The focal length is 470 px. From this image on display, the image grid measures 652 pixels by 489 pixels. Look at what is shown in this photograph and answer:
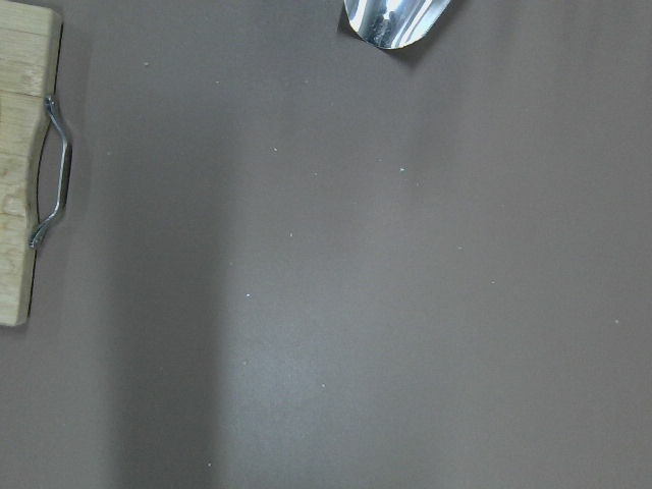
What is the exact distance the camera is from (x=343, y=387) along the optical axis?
0.393m

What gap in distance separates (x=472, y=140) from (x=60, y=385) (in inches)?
15.26

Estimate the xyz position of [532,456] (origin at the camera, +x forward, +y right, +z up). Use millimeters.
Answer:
(407, 178, -185)

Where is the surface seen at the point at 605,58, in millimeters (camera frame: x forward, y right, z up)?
(383, 227, 151)

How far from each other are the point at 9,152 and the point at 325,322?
0.271 m

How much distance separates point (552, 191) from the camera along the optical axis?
38.9 cm

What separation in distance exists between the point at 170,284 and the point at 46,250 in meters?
0.100

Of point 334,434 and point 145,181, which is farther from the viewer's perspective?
point 334,434

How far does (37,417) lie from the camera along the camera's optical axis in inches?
14.96

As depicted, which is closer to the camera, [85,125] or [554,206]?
[85,125]

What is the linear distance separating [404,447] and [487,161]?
0.250 meters

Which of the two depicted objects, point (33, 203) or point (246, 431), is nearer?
point (33, 203)

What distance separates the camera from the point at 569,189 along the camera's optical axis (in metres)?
0.390

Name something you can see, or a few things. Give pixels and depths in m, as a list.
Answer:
- metal scoop (396, 20): 0.358 m

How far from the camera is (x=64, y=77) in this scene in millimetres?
361

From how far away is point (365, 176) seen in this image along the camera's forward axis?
380 mm

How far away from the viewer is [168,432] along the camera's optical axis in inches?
15.24

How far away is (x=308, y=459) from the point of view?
1.299 ft
